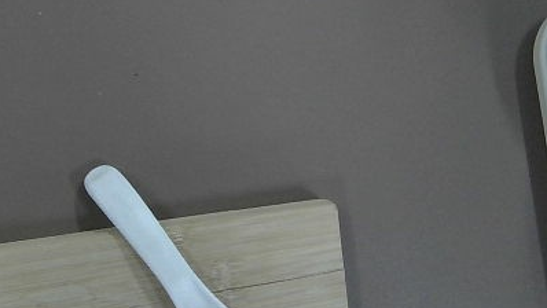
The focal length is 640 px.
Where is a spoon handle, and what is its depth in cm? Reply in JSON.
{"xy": [114, 195], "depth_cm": 28.7}
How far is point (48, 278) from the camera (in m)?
0.275
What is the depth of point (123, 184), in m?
0.290
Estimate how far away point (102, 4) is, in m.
0.307
